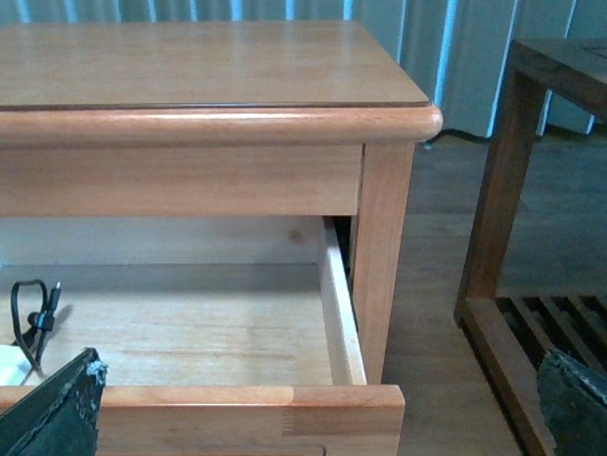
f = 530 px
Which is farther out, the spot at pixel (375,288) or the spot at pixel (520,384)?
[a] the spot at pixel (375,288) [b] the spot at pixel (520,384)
b
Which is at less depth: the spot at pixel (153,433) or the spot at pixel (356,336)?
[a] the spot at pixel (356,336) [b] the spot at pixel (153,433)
b
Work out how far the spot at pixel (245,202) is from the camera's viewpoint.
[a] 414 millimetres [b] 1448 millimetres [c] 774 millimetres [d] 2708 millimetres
a
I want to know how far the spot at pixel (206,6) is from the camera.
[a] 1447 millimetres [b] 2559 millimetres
a
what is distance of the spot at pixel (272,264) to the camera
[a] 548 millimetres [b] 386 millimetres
a
